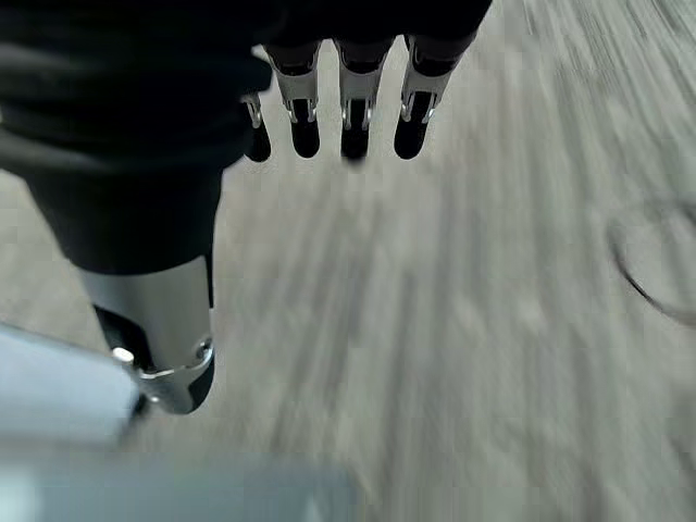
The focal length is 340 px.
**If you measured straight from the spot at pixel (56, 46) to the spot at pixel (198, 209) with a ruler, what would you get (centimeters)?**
about 2.9 centimeters

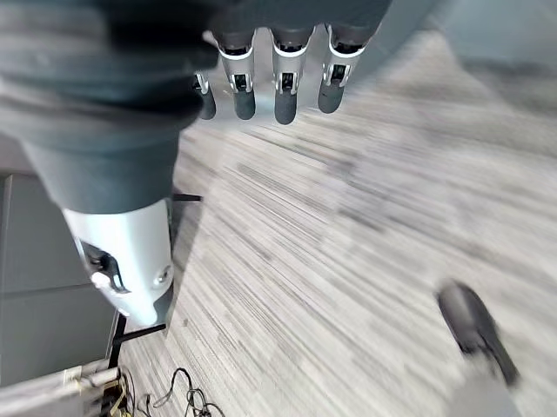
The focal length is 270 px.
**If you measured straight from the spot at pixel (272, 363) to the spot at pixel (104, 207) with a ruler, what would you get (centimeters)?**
about 75.2 centimeters

